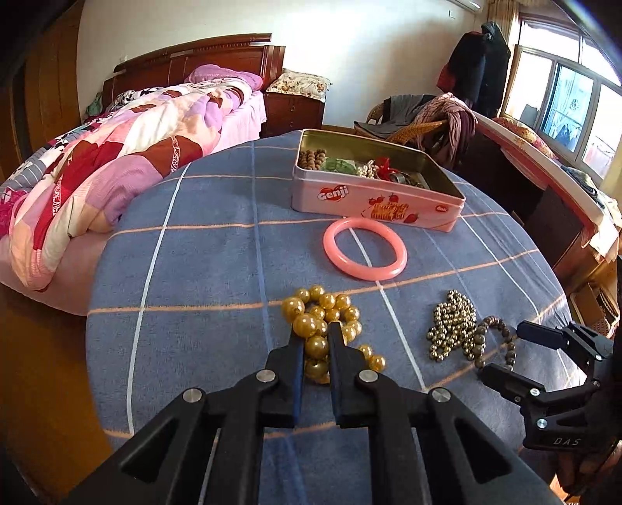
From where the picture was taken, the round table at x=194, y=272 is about 167 millimeters away.
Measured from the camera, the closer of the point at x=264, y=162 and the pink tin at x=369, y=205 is the pink tin at x=369, y=205.
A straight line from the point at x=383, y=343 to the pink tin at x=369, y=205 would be 140 millimeters long.
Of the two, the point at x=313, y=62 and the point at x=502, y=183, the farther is the point at x=313, y=62.
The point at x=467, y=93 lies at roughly 1314 millimeters from the camera.
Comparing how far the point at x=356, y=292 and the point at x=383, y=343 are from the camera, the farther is the point at x=356, y=292.
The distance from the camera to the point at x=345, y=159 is 341 millimeters.
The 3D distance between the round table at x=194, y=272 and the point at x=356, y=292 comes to 125 millimeters.
